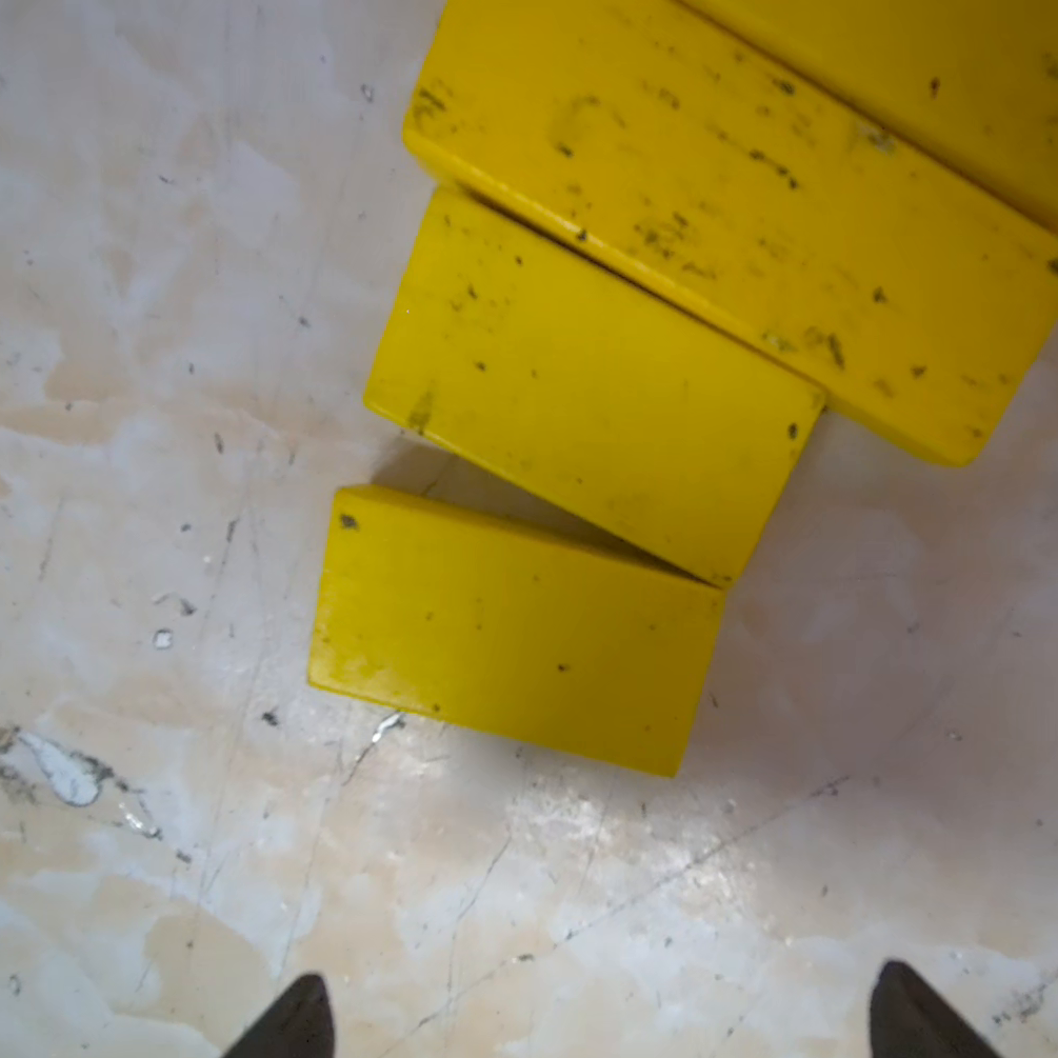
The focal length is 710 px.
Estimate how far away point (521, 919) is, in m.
0.136
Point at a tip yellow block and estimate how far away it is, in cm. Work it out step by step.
Pixel: (518, 627)
Endpoints: (321, 579), (705, 674)
Span in pixels = sqrt((705 - 321)**2 + (674 - 579)**2) = 396 px
Real span ~ 6.0 cm
Distance from the camera = focal length * real span / span in pixels = 710 * 6.0 / 396 = 10.8 cm
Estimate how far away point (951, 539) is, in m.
0.119
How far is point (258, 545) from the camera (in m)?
0.122
